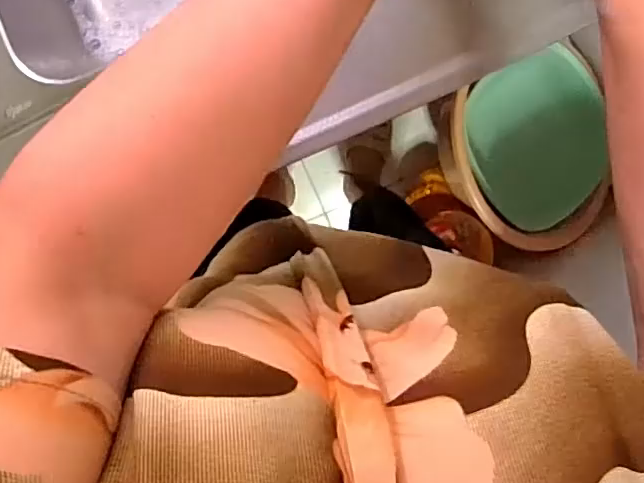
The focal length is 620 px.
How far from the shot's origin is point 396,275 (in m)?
0.318

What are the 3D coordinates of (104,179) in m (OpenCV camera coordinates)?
(-0.072, -0.019, 0.195)

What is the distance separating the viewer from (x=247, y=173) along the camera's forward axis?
23.4 centimetres

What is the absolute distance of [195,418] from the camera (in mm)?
195

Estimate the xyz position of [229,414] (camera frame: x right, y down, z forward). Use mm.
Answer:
(-29, 59, 200)

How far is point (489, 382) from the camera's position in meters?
0.233

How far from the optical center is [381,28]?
0.503 m

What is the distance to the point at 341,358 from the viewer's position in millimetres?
252

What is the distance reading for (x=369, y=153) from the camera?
1.235 metres

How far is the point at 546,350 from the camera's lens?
0.803 ft

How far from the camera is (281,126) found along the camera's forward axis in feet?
0.771
